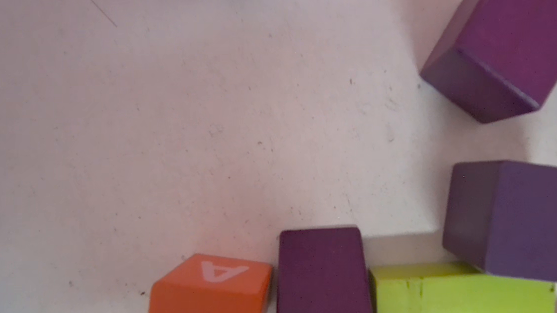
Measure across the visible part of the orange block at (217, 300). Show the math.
Physical size ~ 3.0 cm
Opposite edges: (150, 293), (264, 306)
Size in pixels = sqrt((264 - 150)**2 + (306 - 293)**2) = 115 px
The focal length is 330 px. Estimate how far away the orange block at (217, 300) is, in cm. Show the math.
Depth = focal length * physical size / size in pixels = 330 * 3.0 / 115 = 8.6 cm
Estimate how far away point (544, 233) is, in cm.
9.4
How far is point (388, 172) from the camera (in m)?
0.120
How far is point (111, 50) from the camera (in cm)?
11.1
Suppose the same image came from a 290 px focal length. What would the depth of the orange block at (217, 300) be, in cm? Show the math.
Depth = focal length * physical size / size in pixels = 290 * 3.0 / 115 = 7.6 cm
